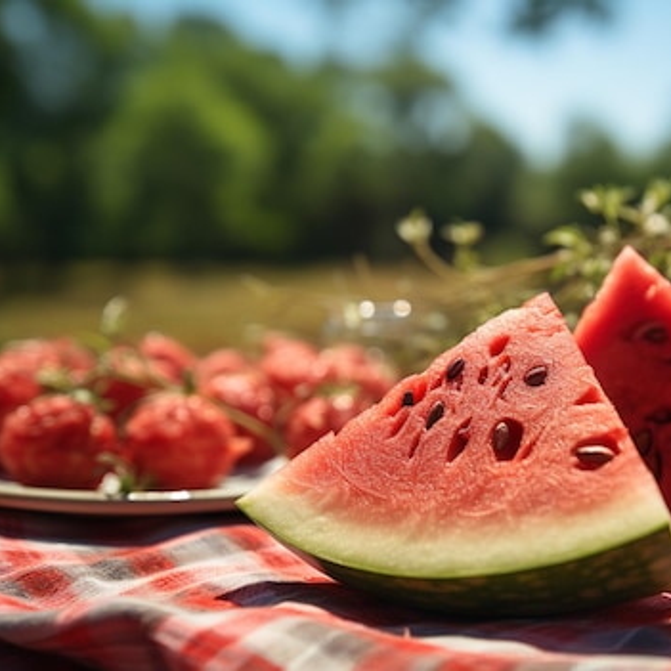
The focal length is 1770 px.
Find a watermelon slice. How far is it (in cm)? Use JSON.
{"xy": [482, 486], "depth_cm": 58.1}
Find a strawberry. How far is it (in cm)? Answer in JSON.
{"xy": [56, 444], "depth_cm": 73.1}
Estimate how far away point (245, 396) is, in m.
0.819
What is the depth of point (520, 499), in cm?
57.0
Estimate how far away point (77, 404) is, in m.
0.744
